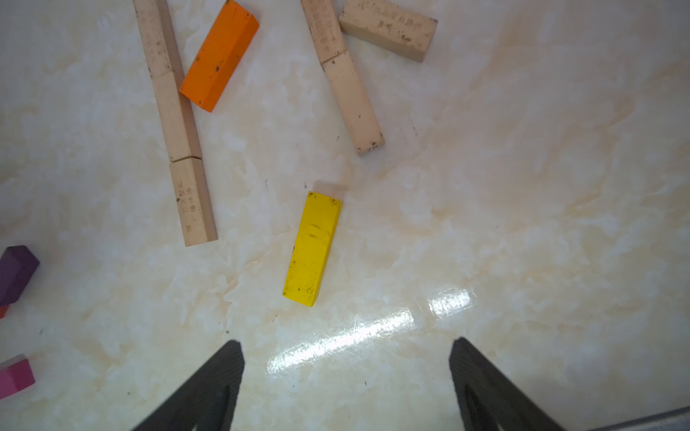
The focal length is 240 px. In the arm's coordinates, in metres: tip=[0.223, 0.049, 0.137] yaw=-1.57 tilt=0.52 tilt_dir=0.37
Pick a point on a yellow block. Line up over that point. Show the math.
Yellow block: pixel (322, 207)
Spot straight below the gripper: (371, 280)
Gap right in the picture ≈ -0.041 m
Gap up in the picture ≈ 0.060 m
Picture right, in the arm's axes = (cos(yaw), sin(yaw)) = (cos(-1.57), sin(-1.57)) = (0.001, -1.000)
Picture up, in the arm's axes = (-sin(yaw), cos(yaw)) = (1.000, 0.001)
Move = gap right × picture right + gap up × picture up = -0.041 × (0.001, -1.000) + 0.060 × (1.000, 0.001) = (0.060, 0.041) m
Goal = tip + move = (0.223, 0.049) + (0.060, 0.041) = (0.283, 0.090) m
Distance to move = √(0.060² + 0.041²) = 0.073 m
Lined up before the move (within 0.02 m)? 0.073 ≥ 0.02, so no
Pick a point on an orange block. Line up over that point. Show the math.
Orange block: pixel (235, 26)
Spot straight below the gripper: (371, 280)
Gap right in the picture ≈ -0.119 m
Gap up in the picture ≈ 0.209 m
Picture right, in the arm's axes = (cos(yaw), sin(yaw)) = (cos(-1.57), sin(-1.57)) = (0.001, -1.000)
Picture up, in the arm's axes = (-sin(yaw), cos(yaw)) = (1.000, 0.001)
Move = gap right × picture right + gap up × picture up = -0.119 × (0.001, -1.000) + 0.209 × (1.000, 0.001) = (0.209, 0.119) m
Goal = tip + move = (0.223, 0.049) + (0.209, 0.119) = (0.432, 0.168) m
Distance to move = √(0.209² + 0.119²) = 0.241 m
Lined up before the move (within 0.02 m)? 0.241 ≥ 0.02, so no
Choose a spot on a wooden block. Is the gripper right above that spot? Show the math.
Wooden block: pixel (197, 222)
Spot straight below the gripper: (371, 280)
Gap right in the picture ≈ -0.160 m
Gap up in the picture ≈ 0.047 m
Picture right, in the arm's axes = (cos(yaw), sin(yaw)) = (cos(-1.57), sin(-1.57)) = (0.001, -1.000)
Picture up, in the arm's axes = (-sin(yaw), cos(yaw)) = (1.000, 0.001)
Move = gap right × picture right + gap up × picture up = -0.160 × (0.001, -1.000) + 0.047 × (1.000, 0.001) = (0.047, 0.160) m
Goal = tip + move = (0.223, 0.049) + (0.047, 0.160) = (0.270, 0.209) m
Distance to move = √(0.047² + 0.160²) = 0.167 m
Lined up (within 0.02 m)? 0.167 ≥ 0.02, so no
